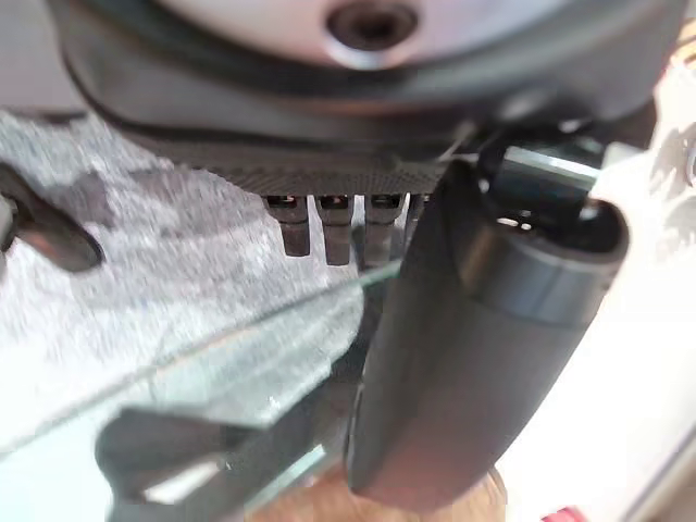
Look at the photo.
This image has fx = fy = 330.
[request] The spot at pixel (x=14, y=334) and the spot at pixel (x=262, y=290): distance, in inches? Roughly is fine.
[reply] Roughly 16 inches.
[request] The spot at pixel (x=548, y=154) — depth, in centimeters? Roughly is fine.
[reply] Around 5 centimeters.
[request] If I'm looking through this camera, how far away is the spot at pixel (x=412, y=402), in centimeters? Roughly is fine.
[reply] 7 centimeters.
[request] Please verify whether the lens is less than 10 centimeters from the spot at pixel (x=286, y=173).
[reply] Yes
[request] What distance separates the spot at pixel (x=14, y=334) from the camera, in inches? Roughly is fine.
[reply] The camera is 21 inches from the spot at pixel (x=14, y=334).
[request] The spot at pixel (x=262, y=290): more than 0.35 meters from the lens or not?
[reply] Yes
